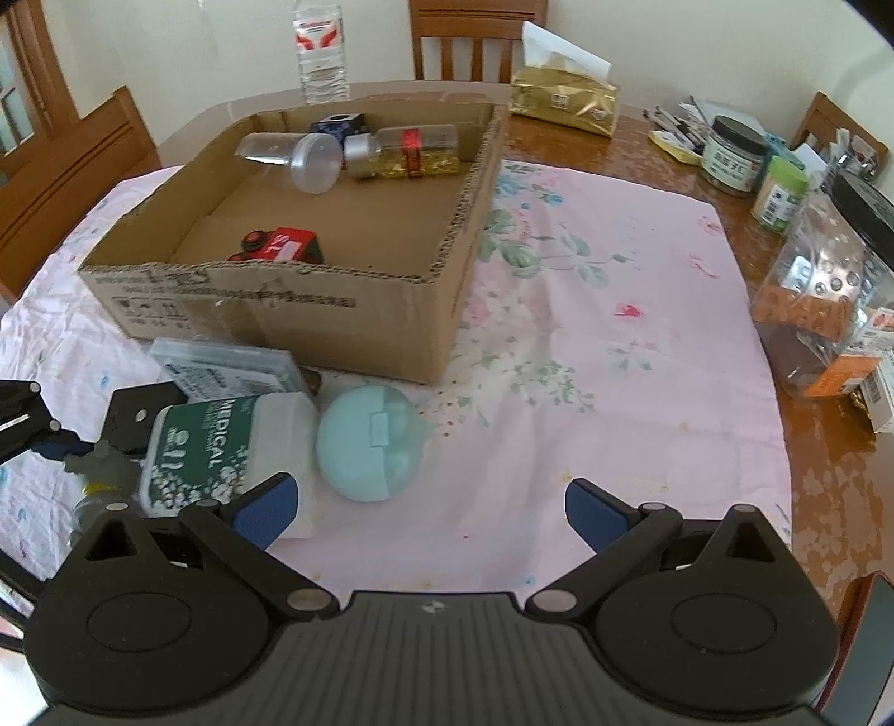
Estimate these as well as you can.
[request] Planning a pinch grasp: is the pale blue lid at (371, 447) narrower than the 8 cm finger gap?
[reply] Yes
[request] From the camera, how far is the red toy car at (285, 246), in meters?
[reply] 0.237 m.
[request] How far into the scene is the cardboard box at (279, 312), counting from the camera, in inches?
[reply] 7.6 in, roughly.
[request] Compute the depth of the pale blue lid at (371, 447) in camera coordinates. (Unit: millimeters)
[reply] Roughly 185 mm.
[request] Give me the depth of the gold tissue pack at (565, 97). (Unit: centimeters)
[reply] It's roughly 39.2 cm from the lens.
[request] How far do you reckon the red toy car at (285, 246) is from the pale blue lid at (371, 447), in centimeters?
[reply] Straight line: 14.0 cm.
